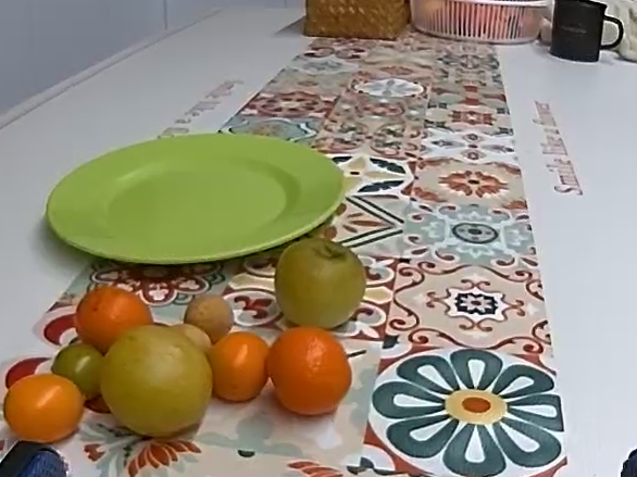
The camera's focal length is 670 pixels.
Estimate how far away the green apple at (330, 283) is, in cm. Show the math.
True span ≈ 4.7 cm
Endpoints: (274, 283), (365, 283)
Span in pixels = 365 - 274 = 91 px
Depth = focal length × true span / span in pixels = 670 × 4.7 / 91 = 34.6 cm
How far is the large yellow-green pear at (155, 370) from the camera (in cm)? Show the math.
True span ≈ 4.8 cm
Endpoints: (155, 326), (155, 438)
Span in pixels = 438 - 326 = 112 px
Depth = focal length × true span / span in pixels = 670 × 4.8 / 112 = 28.7 cm
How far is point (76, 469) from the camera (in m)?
0.267
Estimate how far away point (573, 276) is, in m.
0.419
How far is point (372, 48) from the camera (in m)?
1.003
